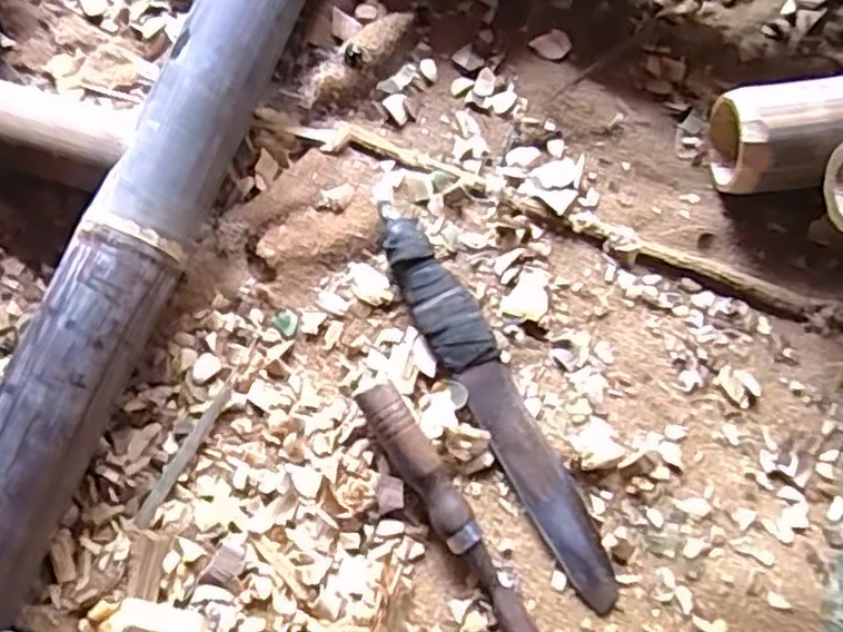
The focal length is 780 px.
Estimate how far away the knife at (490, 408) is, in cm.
47.5
